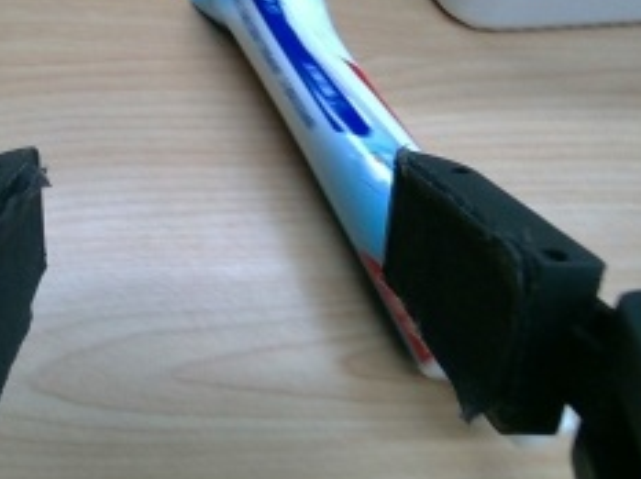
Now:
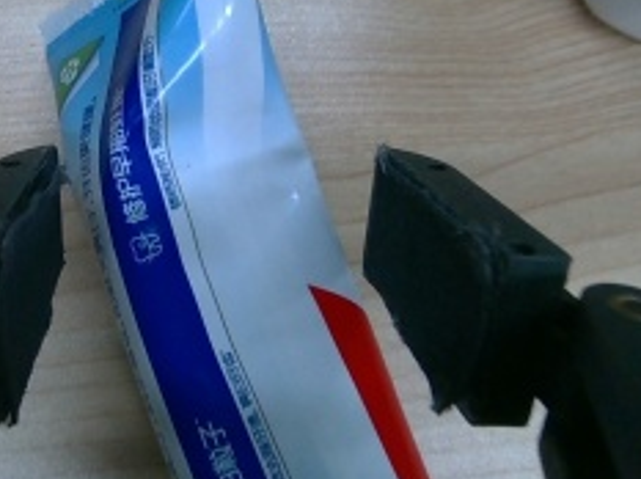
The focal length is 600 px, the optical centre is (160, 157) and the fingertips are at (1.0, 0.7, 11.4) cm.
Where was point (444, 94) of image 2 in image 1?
[373, 45]
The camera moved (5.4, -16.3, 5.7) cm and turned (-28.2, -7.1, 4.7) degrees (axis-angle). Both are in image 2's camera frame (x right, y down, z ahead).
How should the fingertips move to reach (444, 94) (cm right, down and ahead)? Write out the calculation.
Same point in image 1: (373, 45)
Lens distortion: small
Corrected for the turn = (373, 45) rotated by (28.2, 7.1, -4.7) degrees = (509, -377)
Shift in y = -377 − 94 = -471 px
Pixels from centre = -377 − 157 = -534 px
Depth = (focal length × move down − pixels from centre × move ahead) / shift = (600 × (-16.3) − (-534) × 5.7) / (-471) = (-9780 − (-3043.8)) / (-471) = -6736.2 / (-471) = 14.3 cm
Right of the camera = (x − centre x) × depth / focal length = (444 − 160) × 14.3 / 600 = 6.8 cm
Down from the camera = (y − centre y) × depth / focal length = (94 − 157) × 14.3 / 600 = -1.5 cm
Offset = (right, down, depth) − fingertips = (6.8, -1.5, 14.3) − (1.0, 0.7, 11.4) = (5.8, -2.2, 2.9) cm
Between the fingers? no
